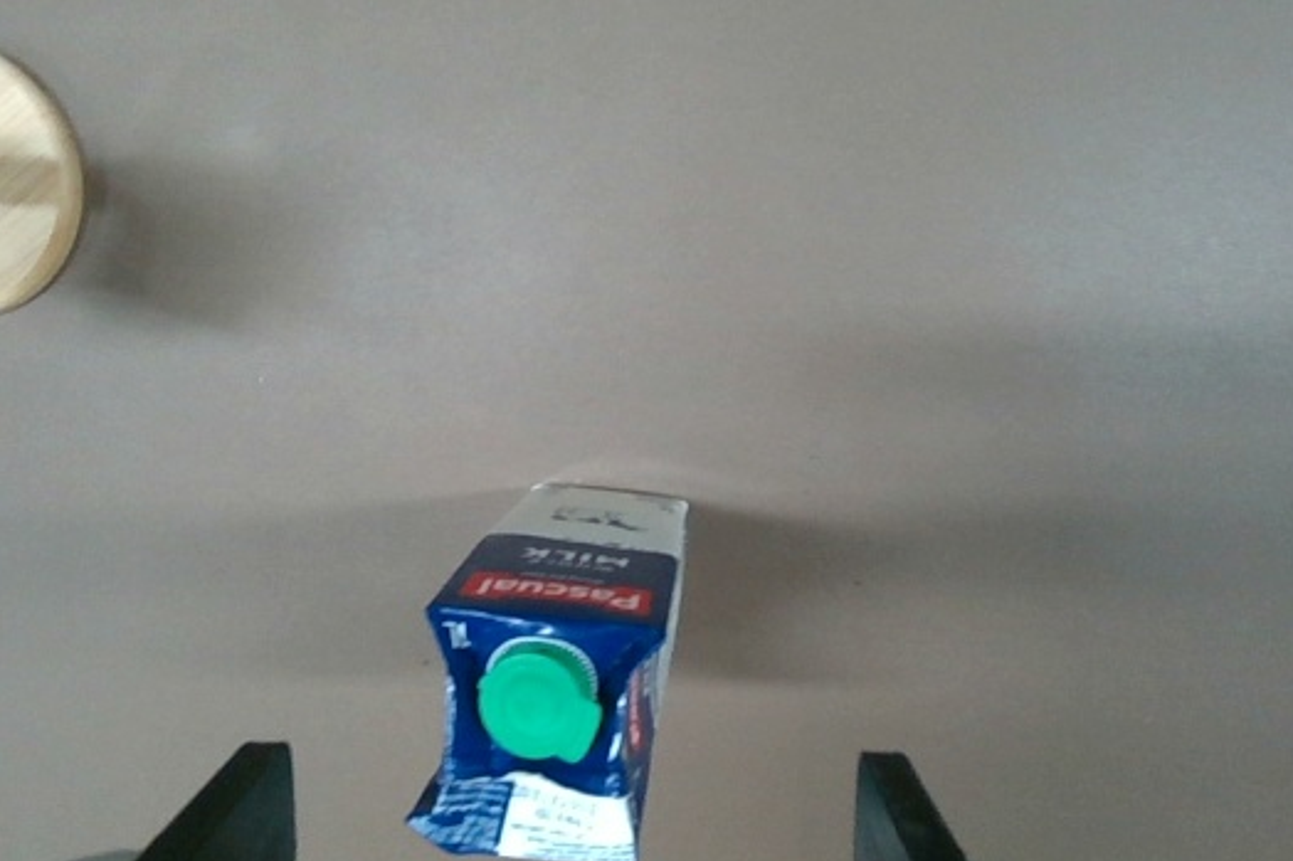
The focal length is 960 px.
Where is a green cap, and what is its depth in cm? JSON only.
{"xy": [551, 679], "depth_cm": 26.6}
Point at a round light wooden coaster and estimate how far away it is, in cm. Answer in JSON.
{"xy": [18, 188], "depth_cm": 44.8}
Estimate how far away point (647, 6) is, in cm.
42.7
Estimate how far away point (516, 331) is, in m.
0.453
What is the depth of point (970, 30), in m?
0.419
